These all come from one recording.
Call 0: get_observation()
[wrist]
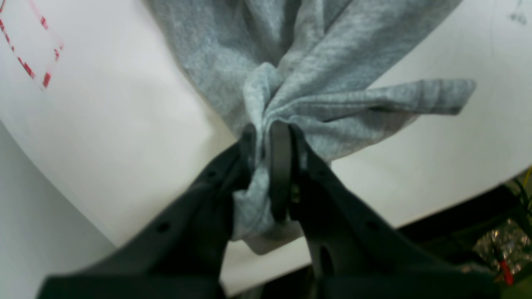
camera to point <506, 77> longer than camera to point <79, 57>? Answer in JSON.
{"answer": false}
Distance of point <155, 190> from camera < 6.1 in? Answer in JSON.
{"answer": false}
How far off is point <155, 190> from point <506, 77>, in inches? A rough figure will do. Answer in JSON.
{"answer_in": 14}
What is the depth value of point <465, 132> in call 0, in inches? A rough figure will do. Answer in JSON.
{"answer_in": 6}
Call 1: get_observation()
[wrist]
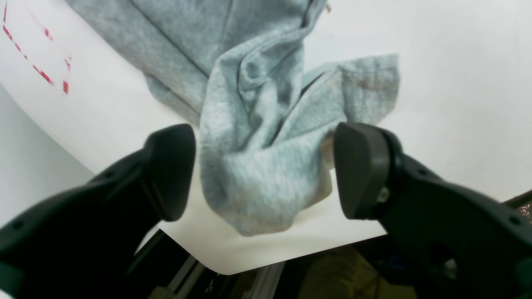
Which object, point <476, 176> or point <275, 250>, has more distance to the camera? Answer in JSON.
{"answer": "point <275, 250>"}
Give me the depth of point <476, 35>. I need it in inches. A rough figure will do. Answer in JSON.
{"answer_in": 4}
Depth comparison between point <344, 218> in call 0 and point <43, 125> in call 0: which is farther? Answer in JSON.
{"answer": "point <43, 125> in call 0"}
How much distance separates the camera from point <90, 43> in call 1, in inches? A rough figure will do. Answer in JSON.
{"answer_in": 9}
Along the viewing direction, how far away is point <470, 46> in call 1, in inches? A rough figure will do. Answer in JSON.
{"answer_in": 5}
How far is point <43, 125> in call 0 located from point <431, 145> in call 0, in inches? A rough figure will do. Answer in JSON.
{"answer_in": 19}
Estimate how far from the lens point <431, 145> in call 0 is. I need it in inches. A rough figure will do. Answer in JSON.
{"answer_in": 6}
